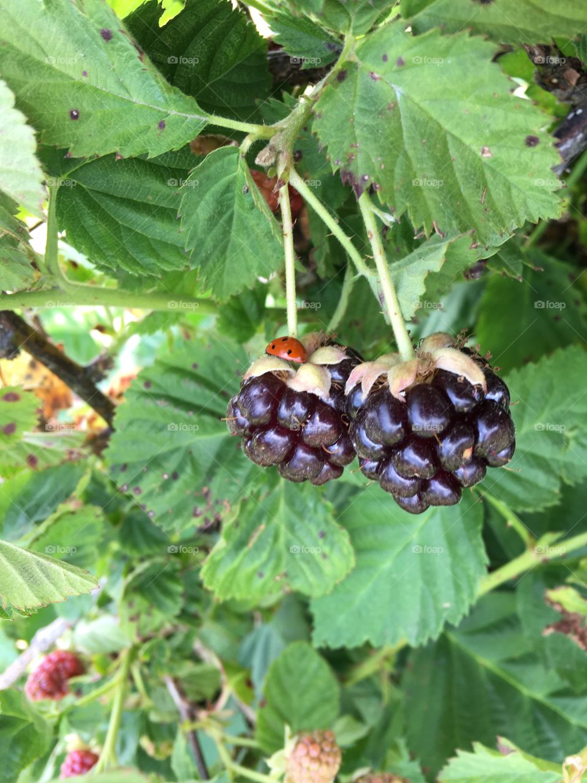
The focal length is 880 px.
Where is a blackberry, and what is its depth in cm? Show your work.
Position in the image: (430, 422)
Opposite edges: (351, 425), (511, 419)
Span in the image = √((511 - 351)² + (425 - 419)²) = 160 px
Physical span ≈ 2.2 cm
Distance = focal length × physical span / span in the image = 880 × 2.2 / 160 = 12.1 cm
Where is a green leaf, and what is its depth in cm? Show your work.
Position in the image: (435, 134)
Opposite edges: (341, 71), (557, 210)
Span in the image = √((557 - 341)² + (210 - 71)²) = 257 px
Physical span ≈ 3.8 cm
Distance = focal length × physical span / span in the image = 880 × 3.8 / 257 = 13.0 cm
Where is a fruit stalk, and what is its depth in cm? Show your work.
Position in the image: (385, 280)
Opposite edges: (363, 192), (407, 358)
Span in the image = √((407 - 363)² + (358 - 192)²) = 172 px
Physical span ≈ 2.5 cm
Distance = focal length × physical span / span in the image = 880 × 2.5 / 172 = 12.8 cm
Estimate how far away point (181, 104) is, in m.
0.139
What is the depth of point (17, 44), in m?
0.132
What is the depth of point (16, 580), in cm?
14.1
